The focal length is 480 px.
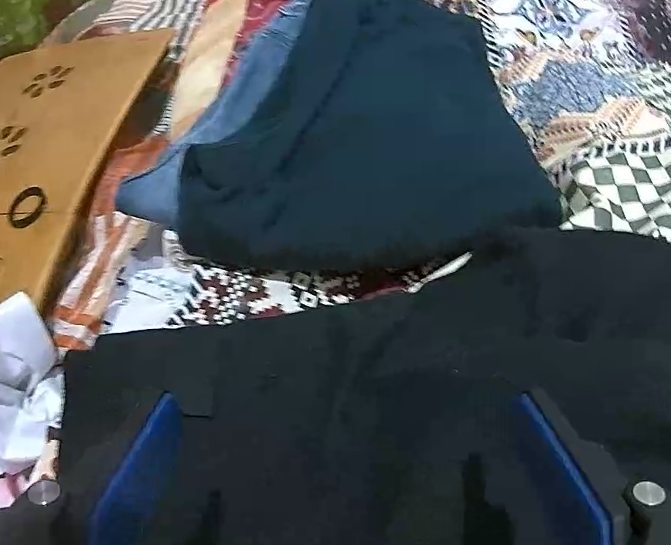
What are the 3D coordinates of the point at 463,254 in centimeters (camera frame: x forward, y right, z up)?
(28.7, 7.9, 1.1)

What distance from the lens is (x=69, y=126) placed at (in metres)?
0.454

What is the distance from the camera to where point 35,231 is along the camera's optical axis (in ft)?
1.206

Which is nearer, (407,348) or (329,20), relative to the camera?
(407,348)

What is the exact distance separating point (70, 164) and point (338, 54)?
282mm

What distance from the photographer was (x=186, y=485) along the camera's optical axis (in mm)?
181

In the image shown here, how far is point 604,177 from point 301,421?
244 mm

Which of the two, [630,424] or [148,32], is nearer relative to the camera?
[630,424]

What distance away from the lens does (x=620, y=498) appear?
0.066 meters

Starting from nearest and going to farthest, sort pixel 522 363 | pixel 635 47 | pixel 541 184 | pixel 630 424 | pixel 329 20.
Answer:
1. pixel 630 424
2. pixel 522 363
3. pixel 541 184
4. pixel 329 20
5. pixel 635 47

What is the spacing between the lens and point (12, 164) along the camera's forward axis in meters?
0.421

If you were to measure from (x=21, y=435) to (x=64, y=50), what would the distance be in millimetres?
563

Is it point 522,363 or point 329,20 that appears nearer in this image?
point 522,363

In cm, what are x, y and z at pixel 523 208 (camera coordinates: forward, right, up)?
(27.9, 11.7, 4.0)

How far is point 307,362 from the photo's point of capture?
215mm

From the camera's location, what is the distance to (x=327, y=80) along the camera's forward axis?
356 millimetres

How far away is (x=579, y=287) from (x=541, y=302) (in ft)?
0.067

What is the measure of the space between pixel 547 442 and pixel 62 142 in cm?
51.6

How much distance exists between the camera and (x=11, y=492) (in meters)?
0.277

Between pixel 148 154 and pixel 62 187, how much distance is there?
127 mm

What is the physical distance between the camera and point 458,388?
0.600 feet

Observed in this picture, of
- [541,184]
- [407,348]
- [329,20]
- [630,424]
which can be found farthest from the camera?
[329,20]

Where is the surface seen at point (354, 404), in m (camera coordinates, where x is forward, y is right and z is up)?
(0.195, 0.008, -0.056)
